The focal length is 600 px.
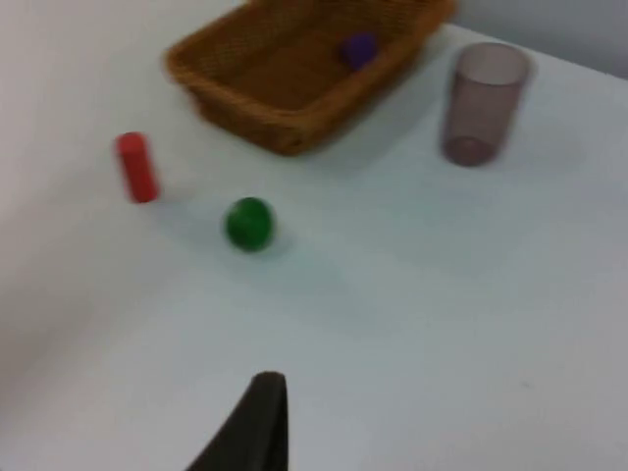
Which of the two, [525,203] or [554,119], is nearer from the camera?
[525,203]

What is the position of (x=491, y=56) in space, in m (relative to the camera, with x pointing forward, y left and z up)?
(0.554, -0.164, 0.180)

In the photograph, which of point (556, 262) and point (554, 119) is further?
point (554, 119)

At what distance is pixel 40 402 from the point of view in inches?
16.89

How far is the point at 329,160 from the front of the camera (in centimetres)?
59.6

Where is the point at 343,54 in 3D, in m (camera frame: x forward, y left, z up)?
(0.701, -0.036, 0.232)

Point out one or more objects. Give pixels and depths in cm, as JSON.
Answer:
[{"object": "block", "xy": [360, 47], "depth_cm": 68.7}, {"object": "basket", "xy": [276, 118], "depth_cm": 54.4}]

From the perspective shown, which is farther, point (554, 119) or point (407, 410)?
point (554, 119)

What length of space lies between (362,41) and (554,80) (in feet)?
0.72

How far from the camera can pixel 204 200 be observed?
0.56 metres

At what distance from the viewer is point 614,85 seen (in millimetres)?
669

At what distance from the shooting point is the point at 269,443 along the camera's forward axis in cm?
8.8

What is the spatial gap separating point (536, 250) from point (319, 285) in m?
0.19

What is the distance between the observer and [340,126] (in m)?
0.63

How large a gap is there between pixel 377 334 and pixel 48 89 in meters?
0.48

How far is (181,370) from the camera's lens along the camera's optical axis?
444 millimetres

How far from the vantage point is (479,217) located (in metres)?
0.54

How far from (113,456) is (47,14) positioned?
633 millimetres
